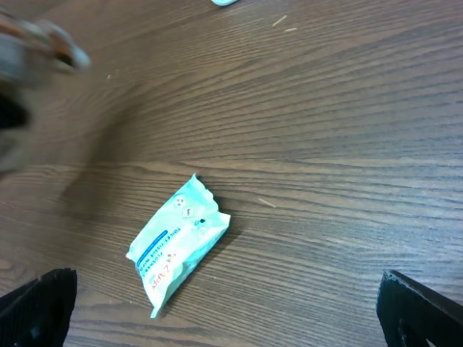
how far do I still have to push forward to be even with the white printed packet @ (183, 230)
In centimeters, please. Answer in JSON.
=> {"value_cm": 17.7}
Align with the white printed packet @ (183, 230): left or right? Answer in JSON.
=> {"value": "left"}
